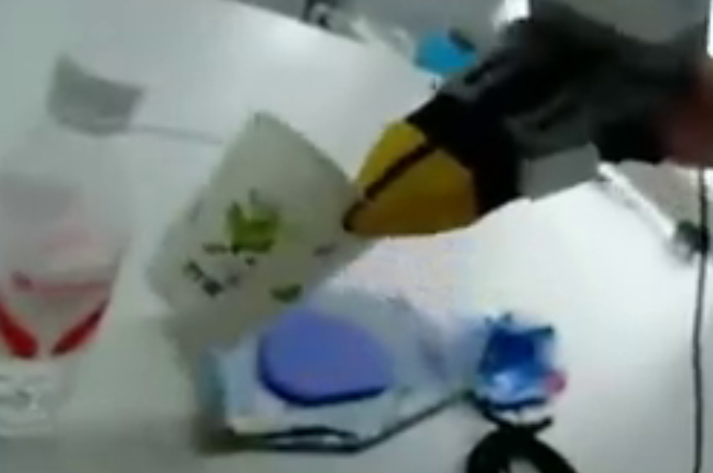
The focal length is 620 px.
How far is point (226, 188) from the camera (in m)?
0.226
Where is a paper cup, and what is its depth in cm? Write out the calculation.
Pixel: (261, 240)
Opposite edges: (174, 317), (331, 160)
Apparent size = sqrt((331 - 174)**2 + (317 - 160)**2) = 222 px
Actual size ~ 8.5 cm
Distance from the camera = focal length * actual size / apparent size = 620 * 8.5 / 222 = 23.7 cm
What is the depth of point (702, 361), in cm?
82.1
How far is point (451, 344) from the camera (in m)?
0.470
